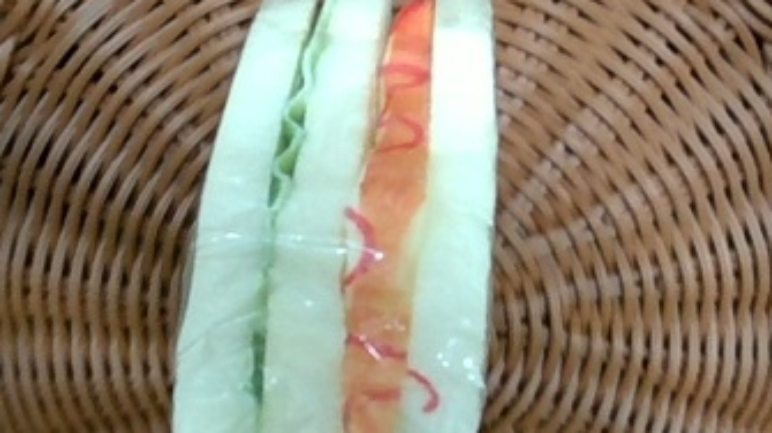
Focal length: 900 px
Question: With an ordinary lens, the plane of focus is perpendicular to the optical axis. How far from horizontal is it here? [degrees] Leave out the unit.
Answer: 9

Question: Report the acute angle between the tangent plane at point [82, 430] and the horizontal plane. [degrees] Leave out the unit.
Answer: 5

